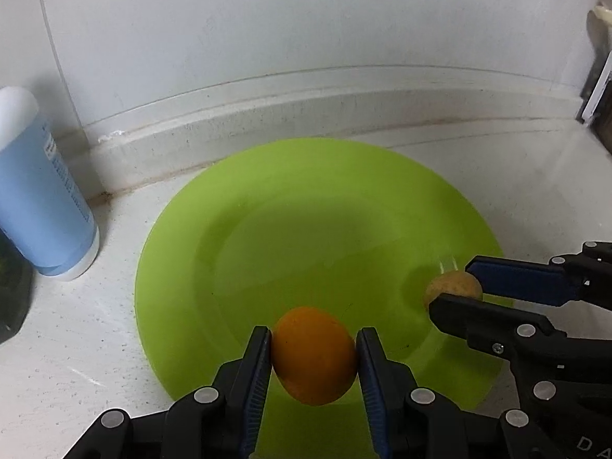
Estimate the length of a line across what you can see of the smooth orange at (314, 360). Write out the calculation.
Physical size ≈ 3.6 cm
Endpoints: (314, 307), (314, 406)
Size in the image = 406 - 307 = 99 px
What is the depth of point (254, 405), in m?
0.081
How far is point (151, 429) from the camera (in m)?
0.066
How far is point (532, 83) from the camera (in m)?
0.324
